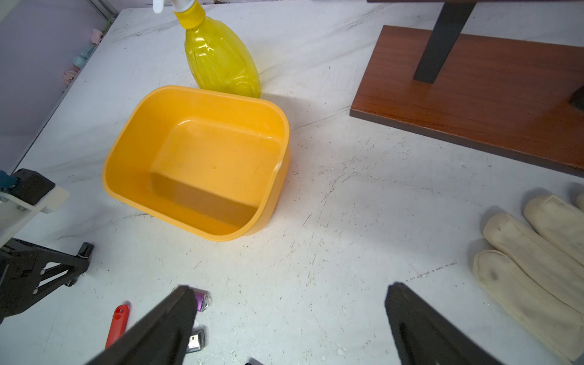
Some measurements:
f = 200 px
### How far apart are the jaw tips and the work glove near <530, 252>?
Approximately 25.3 centimetres

